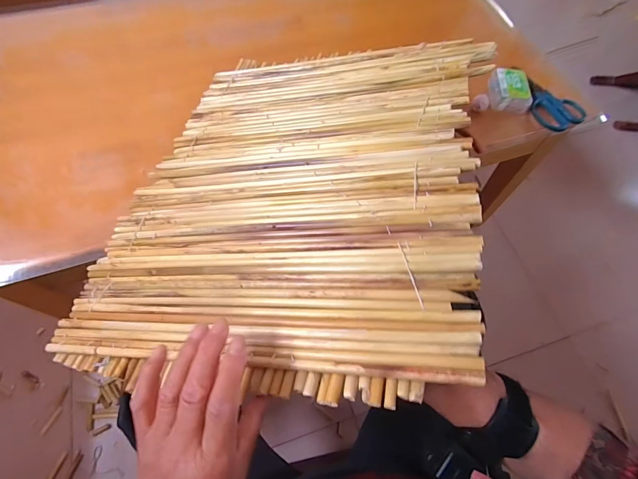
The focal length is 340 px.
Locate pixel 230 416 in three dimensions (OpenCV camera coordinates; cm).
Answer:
(-5.7, 11.3, 21.9)

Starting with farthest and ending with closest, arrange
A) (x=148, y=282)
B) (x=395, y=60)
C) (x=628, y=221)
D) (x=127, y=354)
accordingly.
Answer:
(x=628, y=221) → (x=395, y=60) → (x=148, y=282) → (x=127, y=354)

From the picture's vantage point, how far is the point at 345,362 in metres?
0.254

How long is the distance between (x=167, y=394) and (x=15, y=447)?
808 millimetres

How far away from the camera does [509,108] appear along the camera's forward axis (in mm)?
608

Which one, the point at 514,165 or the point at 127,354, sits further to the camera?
the point at 514,165

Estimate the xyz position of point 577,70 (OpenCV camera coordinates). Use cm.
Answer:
(116.3, -76.1, 154.4)

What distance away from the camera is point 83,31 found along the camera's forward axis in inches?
24.88

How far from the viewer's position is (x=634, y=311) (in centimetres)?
110.8

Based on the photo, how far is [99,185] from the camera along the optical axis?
0.524 m

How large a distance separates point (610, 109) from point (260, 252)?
1436 millimetres

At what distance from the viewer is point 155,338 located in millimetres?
318

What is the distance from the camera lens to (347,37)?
68.6 centimetres

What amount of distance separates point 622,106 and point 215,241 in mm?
1443

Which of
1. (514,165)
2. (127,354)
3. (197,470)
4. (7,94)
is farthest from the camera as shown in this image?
(514,165)

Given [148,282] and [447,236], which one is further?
[148,282]

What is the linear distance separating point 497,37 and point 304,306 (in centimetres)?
70.2

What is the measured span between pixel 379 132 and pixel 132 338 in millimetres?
343

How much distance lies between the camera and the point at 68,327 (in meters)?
0.366

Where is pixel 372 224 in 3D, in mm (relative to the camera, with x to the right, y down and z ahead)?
(51, -14, 325)

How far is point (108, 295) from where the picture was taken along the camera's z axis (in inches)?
14.88

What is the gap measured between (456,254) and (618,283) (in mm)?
1241

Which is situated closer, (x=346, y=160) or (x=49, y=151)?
(x=346, y=160)
